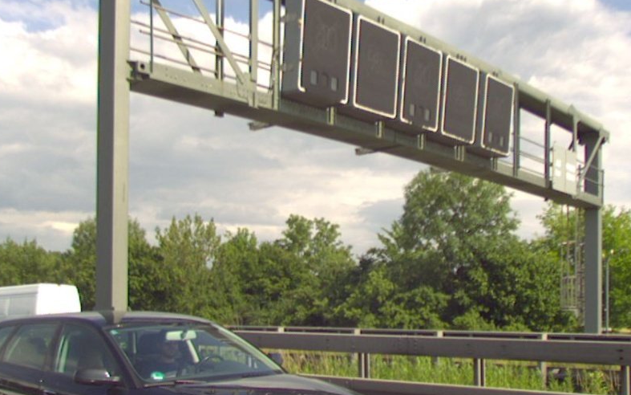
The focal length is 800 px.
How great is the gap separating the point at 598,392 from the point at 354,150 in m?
13.0

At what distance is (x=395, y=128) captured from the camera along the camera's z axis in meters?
18.5

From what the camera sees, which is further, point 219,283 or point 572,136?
point 219,283

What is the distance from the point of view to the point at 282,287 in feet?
157

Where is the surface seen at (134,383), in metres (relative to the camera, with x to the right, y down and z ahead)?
(-1.56, 1.54, 6.68)

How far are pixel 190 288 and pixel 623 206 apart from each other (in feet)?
82.3

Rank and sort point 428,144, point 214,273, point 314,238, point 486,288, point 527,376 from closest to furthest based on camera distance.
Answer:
point 527,376
point 428,144
point 486,288
point 214,273
point 314,238

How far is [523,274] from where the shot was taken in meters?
36.4

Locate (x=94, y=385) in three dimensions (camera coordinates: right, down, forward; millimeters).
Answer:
(-1567, 1289, 5493)

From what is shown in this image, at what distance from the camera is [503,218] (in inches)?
1529

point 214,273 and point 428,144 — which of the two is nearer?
point 428,144

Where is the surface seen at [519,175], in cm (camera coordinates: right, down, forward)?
(582, -57, 2339)

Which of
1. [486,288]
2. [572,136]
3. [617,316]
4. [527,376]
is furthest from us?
[617,316]

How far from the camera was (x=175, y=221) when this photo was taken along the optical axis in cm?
5210

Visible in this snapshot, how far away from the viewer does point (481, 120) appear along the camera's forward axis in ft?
67.6

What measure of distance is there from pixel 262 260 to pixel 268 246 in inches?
69.8

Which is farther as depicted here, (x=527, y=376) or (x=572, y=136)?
(x=572, y=136)

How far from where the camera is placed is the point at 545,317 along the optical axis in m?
36.2

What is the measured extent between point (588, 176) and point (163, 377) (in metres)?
24.3

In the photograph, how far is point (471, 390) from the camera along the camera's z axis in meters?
6.91

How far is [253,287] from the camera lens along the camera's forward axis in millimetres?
49896

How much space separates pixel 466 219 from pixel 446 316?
14.7ft

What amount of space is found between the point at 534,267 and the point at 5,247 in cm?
4373
